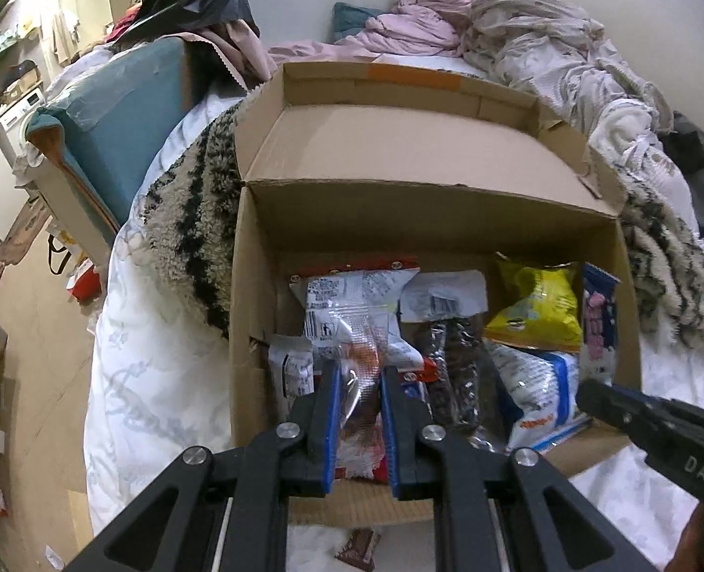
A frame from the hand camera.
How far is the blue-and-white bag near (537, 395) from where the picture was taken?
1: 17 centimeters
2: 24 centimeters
1
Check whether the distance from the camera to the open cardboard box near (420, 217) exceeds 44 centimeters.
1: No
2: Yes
1
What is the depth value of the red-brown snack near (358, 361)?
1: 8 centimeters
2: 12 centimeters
2
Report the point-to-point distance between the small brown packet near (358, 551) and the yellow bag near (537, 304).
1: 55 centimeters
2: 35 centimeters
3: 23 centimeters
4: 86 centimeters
3
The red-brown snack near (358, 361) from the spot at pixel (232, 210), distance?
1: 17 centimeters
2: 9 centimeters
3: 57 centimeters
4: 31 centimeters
1
